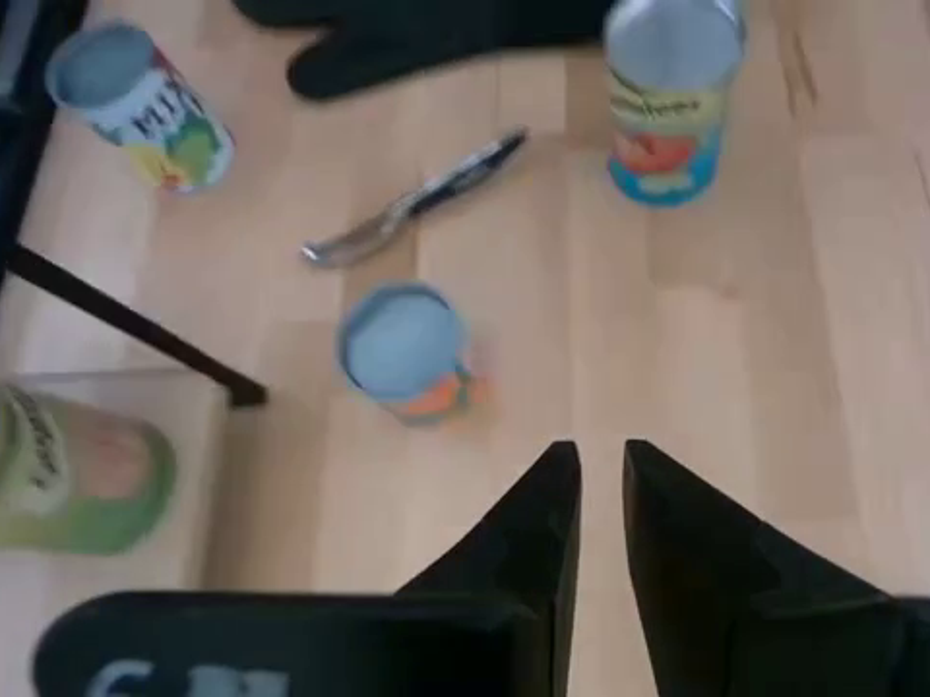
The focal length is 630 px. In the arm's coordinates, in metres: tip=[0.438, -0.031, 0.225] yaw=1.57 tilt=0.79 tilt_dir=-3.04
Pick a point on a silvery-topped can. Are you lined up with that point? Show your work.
Silvery-topped can: pixel (113, 78)
Spot straight below the gripper: (607, 581)
Gap right in the image ≈ -0.271 m
Gap up in the image ≈ 0.267 m
Image right, in the arm's axes = (cos(yaw), sin(yaw)) = (cos(1.57), sin(1.57)) = (0.001, 1.000)
Image up, in the arm's axes = (-sin(yaw), cos(yaw)) = (-1.000, 0.001)
Move = gap right × image right + gap up × image up = -0.271 × (0.001, 1.000) + 0.267 × (-1.000, 0.001) = (-0.267, -0.271) m
Goal = tip + move = (0.438, -0.031) + (-0.267, -0.271) = (0.171, -0.302) m
Length of the move = √((-0.267)² + (-0.271)²) = 0.380 m
Lined up (within 0.02 m)? 0.380 ≥ 0.02, so no
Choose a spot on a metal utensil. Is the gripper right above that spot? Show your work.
Metal utensil: pixel (349, 248)
Spot straight below the gripper: (607, 581)
Gap right in the image ≈ -0.150 m
Gap up in the image ≈ 0.193 m
Image right, in the arm's axes = (cos(yaw), sin(yaw)) = (cos(1.57), sin(1.57)) = (0.001, 1.000)
Image up, in the arm's axes = (-sin(yaw), cos(yaw)) = (-1.000, 0.001)
Move = gap right × image right + gap up × image up = -0.150 × (0.001, 1.000) + 0.193 × (-1.000, 0.001) = (-0.193, -0.150) m
Goal = tip + move = (0.438, -0.031) + (-0.193, -0.150) = (0.245, -0.181) m
Length of the move = √((-0.193)² + (-0.150)²) = 0.244 m
Lined up (within 0.02 m)? 0.244 ≥ 0.02, so no
